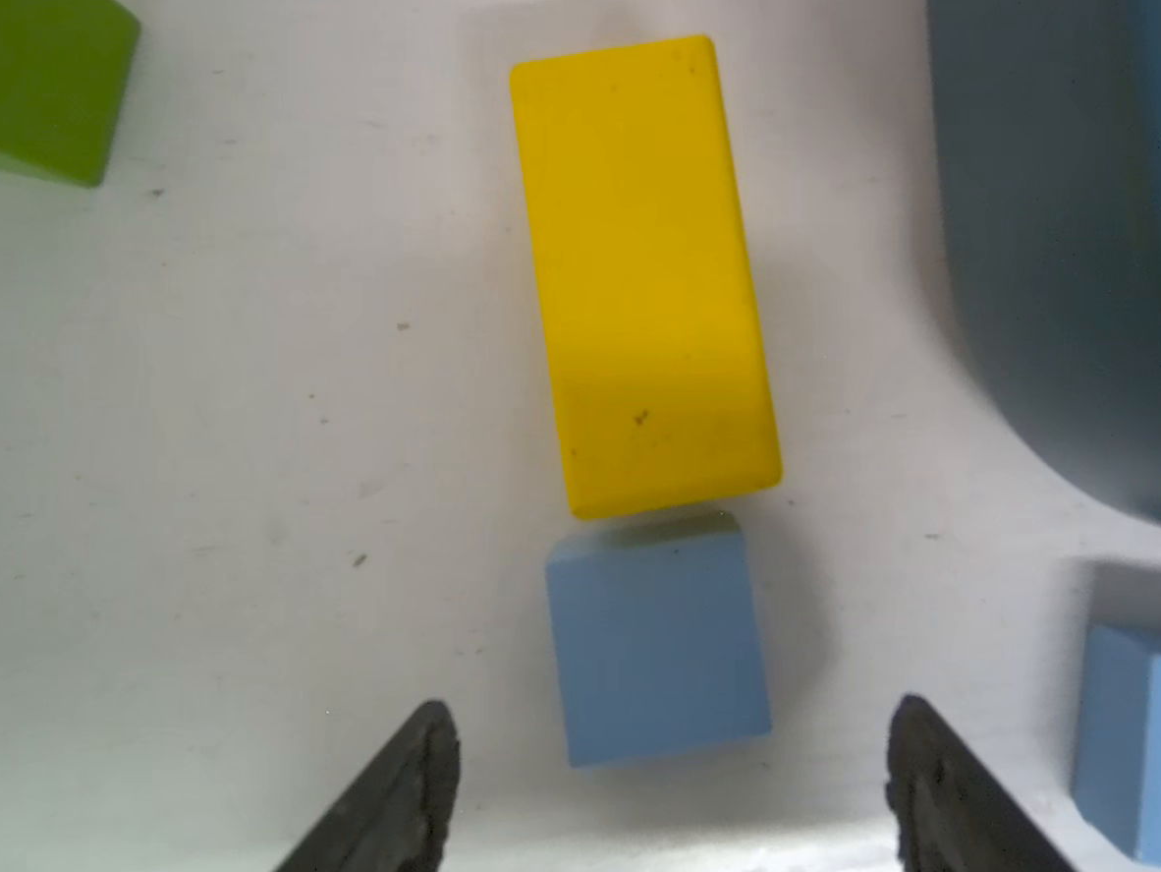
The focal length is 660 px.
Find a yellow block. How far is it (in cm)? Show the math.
Pixel: (637, 235)
Edges: (609, 49), (677, 503)
Span in pixels = √((677 - 609)² + (503 - 49)²) = 459 px
Actual span ≈ 5.7 cm
Depth = focal length · actual span / span in pixels = 660 · 5.7 / 459 = 8.2 cm
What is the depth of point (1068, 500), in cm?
11.2
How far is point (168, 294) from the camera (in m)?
0.112
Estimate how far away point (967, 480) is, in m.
0.112
